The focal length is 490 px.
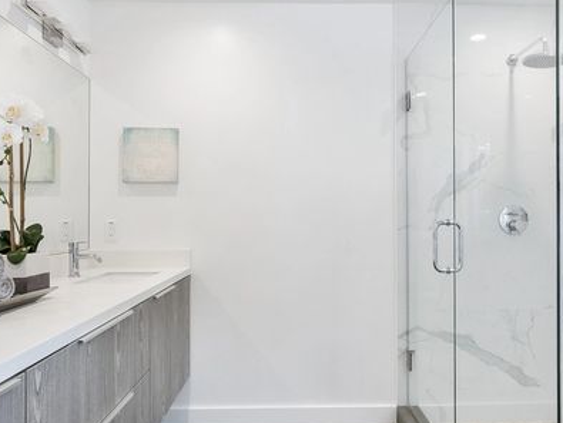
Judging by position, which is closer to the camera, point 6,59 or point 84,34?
point 6,59

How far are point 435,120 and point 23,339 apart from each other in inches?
73.4

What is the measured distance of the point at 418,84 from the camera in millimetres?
2559

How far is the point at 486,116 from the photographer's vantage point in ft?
5.74

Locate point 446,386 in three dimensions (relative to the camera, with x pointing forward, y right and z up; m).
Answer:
(2.10, 0.73, -0.78)

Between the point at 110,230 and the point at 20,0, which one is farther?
the point at 110,230

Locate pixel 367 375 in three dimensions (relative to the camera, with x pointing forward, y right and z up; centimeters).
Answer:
(276, 49, -94)

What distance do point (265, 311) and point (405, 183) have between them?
1.09 meters

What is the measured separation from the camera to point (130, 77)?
290cm

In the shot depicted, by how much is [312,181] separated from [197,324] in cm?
104

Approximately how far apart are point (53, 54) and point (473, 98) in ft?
6.56

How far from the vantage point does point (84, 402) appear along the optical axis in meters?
1.42

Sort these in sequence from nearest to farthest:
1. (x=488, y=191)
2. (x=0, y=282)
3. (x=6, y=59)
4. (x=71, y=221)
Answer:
(x=0, y=282)
(x=488, y=191)
(x=6, y=59)
(x=71, y=221)

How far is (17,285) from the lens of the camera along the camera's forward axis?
5.48 feet

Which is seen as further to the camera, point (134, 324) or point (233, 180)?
point (233, 180)

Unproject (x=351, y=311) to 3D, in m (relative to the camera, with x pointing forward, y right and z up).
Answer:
(2.79, 0.41, -0.57)

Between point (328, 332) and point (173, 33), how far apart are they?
1.93 m

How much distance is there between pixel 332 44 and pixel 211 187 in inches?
42.5

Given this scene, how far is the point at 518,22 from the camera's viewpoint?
151cm

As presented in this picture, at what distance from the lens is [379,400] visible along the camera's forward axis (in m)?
2.74

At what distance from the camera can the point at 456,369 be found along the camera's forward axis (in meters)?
1.98

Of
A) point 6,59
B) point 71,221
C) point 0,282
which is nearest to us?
point 0,282

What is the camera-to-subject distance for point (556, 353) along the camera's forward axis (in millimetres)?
1306
